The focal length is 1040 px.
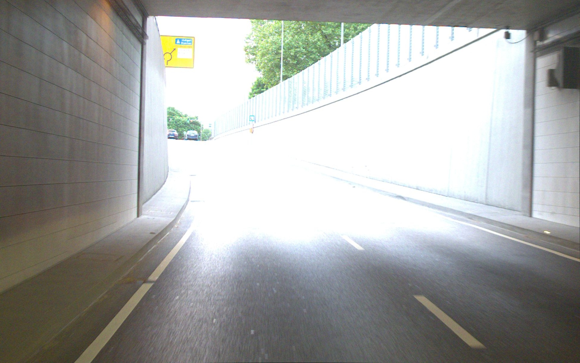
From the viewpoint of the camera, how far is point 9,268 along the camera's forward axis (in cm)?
1019

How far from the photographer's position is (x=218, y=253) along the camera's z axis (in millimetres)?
16763

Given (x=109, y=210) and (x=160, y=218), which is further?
(x=160, y=218)

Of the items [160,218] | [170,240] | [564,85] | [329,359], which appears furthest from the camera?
[160,218]

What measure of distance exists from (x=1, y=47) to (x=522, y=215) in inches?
656

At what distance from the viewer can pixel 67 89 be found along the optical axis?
12.9 meters

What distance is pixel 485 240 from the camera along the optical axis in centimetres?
1926

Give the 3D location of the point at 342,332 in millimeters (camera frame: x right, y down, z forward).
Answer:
(481, 1368, 9239)

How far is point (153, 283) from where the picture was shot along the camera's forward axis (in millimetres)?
12799

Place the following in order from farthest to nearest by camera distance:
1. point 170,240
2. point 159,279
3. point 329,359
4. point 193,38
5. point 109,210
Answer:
point 193,38 → point 170,240 → point 109,210 → point 159,279 → point 329,359

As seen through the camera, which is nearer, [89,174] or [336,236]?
[89,174]

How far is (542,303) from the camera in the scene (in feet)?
36.5

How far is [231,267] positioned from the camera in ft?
48.7

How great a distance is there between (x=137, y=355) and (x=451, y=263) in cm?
784

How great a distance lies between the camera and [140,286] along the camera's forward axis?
40.9ft

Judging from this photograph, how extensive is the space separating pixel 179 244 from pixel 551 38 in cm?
998

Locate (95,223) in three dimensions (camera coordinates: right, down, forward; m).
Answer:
(-2.86, 0.67, 15.36)

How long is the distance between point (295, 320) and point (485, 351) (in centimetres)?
227

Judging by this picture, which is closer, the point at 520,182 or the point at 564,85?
the point at 564,85

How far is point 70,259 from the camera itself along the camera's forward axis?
13.4m

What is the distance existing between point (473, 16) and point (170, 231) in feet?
26.2

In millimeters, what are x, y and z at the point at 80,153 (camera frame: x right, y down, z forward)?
(-2801, -325, 13982)

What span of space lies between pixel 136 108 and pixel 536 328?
12.7m
